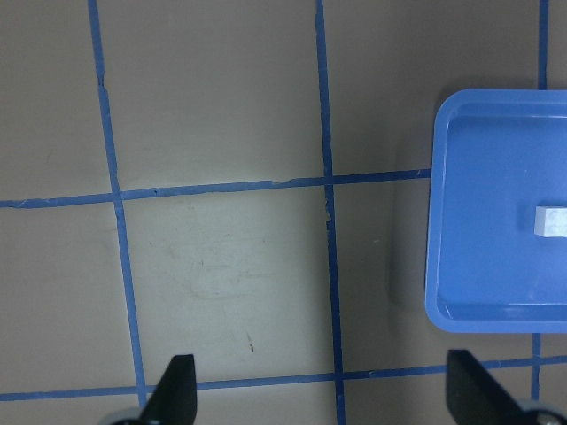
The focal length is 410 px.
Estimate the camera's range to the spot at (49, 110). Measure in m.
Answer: 0.451 metres
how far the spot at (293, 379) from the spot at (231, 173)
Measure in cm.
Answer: 25.8 centimetres
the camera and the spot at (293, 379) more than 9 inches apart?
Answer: yes
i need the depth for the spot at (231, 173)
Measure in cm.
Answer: 46.2 centimetres
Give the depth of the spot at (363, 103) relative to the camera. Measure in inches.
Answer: 17.8 inches
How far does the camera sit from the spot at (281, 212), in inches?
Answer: 18.5 inches
